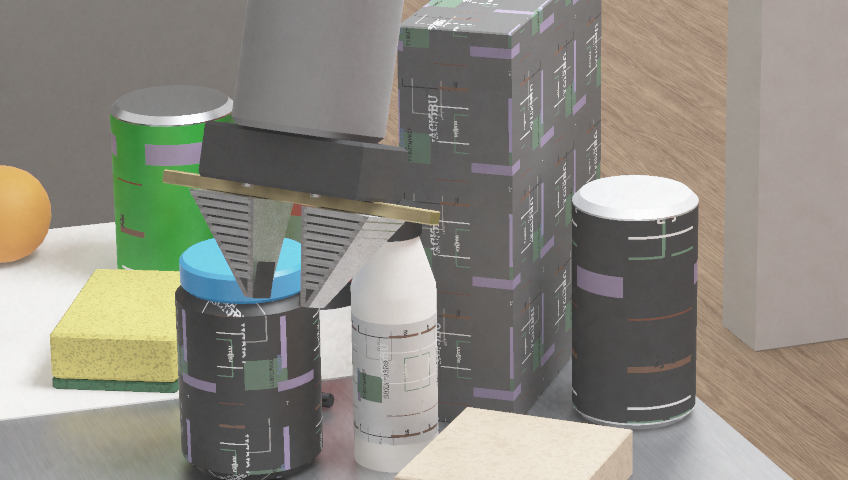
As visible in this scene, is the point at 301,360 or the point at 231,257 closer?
the point at 231,257

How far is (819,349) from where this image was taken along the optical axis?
4.119 metres

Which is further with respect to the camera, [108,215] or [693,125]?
[693,125]

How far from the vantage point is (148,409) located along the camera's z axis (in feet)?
5.494

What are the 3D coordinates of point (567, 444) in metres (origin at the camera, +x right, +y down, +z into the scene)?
(0.072, 0.102, 1.555)

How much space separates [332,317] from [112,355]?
0.163 meters

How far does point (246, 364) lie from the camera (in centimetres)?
155.4

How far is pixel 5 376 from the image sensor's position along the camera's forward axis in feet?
5.647

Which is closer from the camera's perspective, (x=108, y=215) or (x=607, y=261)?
(x=607, y=261)

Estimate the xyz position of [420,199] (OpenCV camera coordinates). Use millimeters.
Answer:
(-2, -21, 1614)

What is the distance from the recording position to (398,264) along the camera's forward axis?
5.112 ft

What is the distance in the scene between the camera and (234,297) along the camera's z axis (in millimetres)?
1546

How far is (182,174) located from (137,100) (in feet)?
1.531

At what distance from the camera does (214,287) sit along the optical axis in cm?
154.7

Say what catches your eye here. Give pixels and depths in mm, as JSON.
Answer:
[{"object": "bottle", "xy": [394, 352], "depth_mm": 1567}, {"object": "sponge", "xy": [119, 334], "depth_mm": 1688}]

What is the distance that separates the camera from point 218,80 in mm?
2225

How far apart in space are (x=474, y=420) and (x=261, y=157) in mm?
291

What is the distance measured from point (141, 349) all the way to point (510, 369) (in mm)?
207
